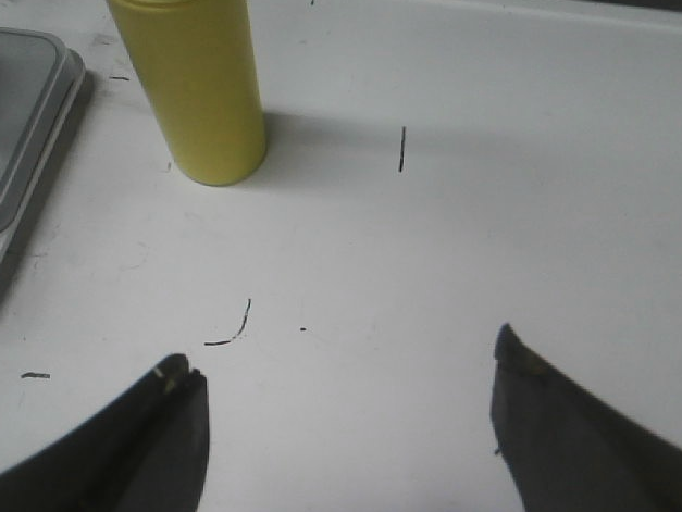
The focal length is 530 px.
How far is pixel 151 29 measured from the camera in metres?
0.23

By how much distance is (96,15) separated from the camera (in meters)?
0.41

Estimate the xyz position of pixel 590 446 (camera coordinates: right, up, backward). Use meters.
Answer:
(0.035, -0.026, -0.076)

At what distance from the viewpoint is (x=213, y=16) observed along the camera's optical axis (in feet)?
0.77

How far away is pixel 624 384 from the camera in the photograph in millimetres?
306

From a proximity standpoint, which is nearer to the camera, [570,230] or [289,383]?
[289,383]

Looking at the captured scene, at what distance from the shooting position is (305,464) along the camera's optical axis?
0.929 ft

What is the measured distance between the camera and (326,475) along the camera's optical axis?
28.1cm

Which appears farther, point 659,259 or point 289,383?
point 659,259

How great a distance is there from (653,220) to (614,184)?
33mm

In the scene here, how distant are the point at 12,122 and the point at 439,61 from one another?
0.29 metres

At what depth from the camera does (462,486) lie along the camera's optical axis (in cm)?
28.2

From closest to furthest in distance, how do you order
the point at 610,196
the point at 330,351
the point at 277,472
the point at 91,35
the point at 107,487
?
1. the point at 107,487
2. the point at 277,472
3. the point at 330,351
4. the point at 610,196
5. the point at 91,35

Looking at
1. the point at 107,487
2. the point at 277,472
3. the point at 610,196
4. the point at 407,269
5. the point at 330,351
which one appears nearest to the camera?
the point at 107,487

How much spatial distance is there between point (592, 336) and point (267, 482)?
20.0 cm

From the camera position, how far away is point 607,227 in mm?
348

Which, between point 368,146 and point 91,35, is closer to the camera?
point 368,146

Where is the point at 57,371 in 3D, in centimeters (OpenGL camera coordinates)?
(-15.6, -6.3, -29.7)

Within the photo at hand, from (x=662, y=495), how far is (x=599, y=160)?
1.147 feet

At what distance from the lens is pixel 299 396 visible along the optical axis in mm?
298

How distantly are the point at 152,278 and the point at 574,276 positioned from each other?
0.26m

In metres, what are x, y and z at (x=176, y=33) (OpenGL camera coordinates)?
(-0.072, 0.098, -0.233)

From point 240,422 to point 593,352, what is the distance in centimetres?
20.3
